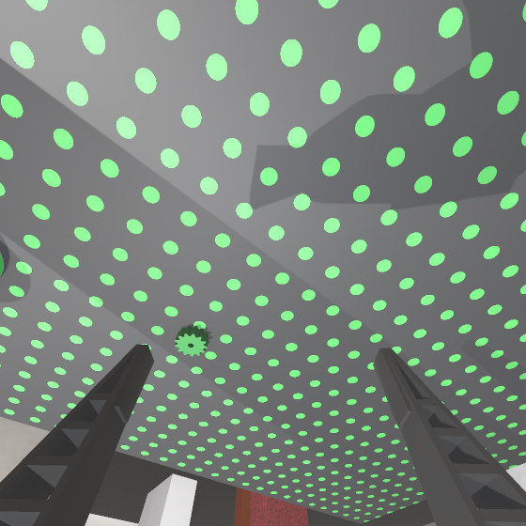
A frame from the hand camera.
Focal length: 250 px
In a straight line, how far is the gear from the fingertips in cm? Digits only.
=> 19.5
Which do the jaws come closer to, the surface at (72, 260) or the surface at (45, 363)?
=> surface at (72, 260)
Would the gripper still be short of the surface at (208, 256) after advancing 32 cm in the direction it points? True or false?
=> False.
